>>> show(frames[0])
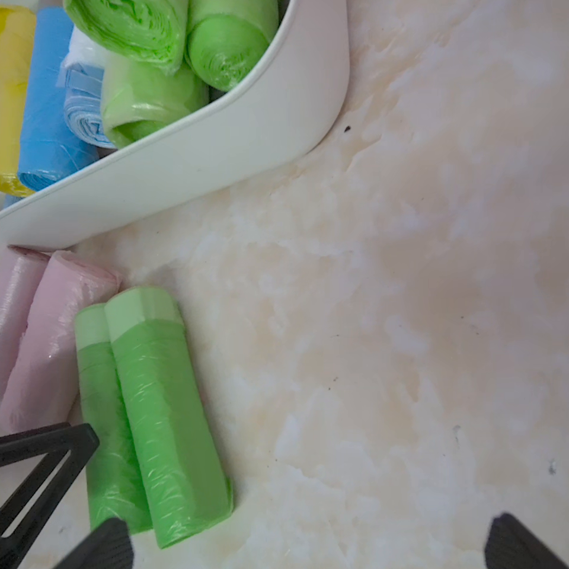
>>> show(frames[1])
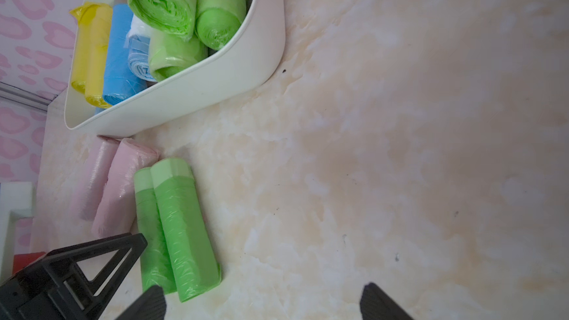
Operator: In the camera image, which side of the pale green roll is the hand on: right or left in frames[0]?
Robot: right
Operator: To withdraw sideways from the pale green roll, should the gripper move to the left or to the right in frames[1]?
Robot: right
